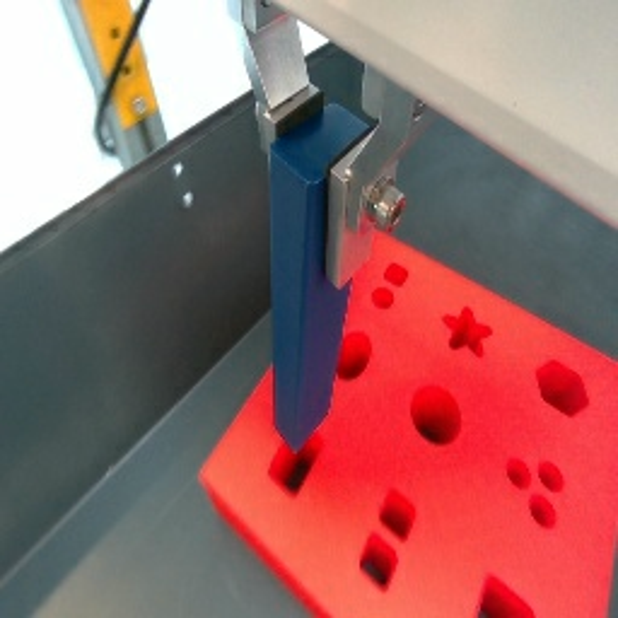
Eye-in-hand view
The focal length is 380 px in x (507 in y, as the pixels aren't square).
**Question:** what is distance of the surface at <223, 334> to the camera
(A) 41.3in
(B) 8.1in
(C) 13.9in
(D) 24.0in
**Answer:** (C) 13.9in

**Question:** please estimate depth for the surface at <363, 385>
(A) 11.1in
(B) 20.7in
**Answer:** (A) 11.1in

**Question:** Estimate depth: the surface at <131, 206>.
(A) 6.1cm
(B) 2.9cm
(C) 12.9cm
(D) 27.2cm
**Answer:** (D) 27.2cm

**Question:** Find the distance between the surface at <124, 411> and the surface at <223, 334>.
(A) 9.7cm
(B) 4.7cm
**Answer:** (A) 9.7cm

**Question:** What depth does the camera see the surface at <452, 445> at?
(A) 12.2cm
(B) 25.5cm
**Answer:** (B) 25.5cm

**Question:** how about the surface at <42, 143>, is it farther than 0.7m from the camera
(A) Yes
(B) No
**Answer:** (B) No

